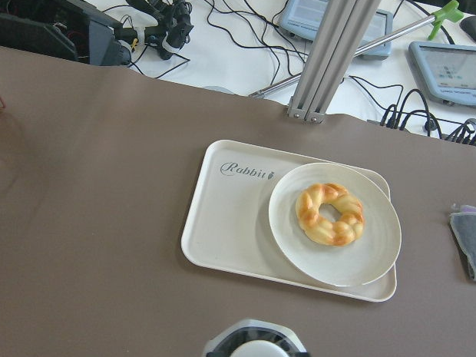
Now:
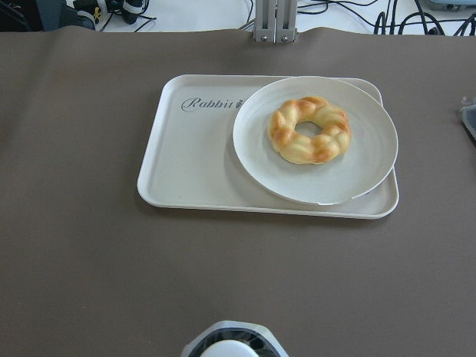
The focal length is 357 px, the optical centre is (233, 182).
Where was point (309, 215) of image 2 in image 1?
[324, 291]
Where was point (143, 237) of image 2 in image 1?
[183, 291]
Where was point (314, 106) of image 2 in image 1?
[337, 193]
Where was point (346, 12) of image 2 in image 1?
[359, 88]
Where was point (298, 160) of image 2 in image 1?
[320, 241]
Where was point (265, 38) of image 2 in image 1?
[297, 115]
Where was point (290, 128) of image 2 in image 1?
[316, 211]
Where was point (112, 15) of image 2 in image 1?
[147, 47]
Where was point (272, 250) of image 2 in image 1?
[291, 319]
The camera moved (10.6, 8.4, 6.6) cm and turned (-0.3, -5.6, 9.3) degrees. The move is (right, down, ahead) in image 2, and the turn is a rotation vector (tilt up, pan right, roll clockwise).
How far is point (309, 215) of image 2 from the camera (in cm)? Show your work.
Match in image 1: (324, 291)
Lens distortion: small
Corrected for the turn = (324, 291) rotated by (0.3, 5.6, -9.3) degrees = (379, 273)
Parallax in x = 379 - 309 = 70 px
Pixels from centre = 379 - 233 = 146 px
Depth = (focal length × move right - pixels from centre × move ahead) / parallax = (357 × 10.6 - 146 × 6.6) / 70 = (3784.2 - 963.6) / 70 = 2820.6 / 70 = 40.3 cm
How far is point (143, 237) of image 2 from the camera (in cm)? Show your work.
Match in image 1: (183, 291)
Lens distortion: small
Corrected for the turn = (183, 291) rotated by (0.3, 5.6, -9.3) degrees = (236, 292)
Parallax in x = 236 - 143 = 93 px
Pixels from centre = 236 - 233 = 3 px
Depth = (focal length × move right - pixels from centre × move ahead) / parallax = (357 × 10.6 - 3 × 6.6) / 93 = (3784.2 - 19.8) / 93 = 3764.4 / 93 = 40.5 cm
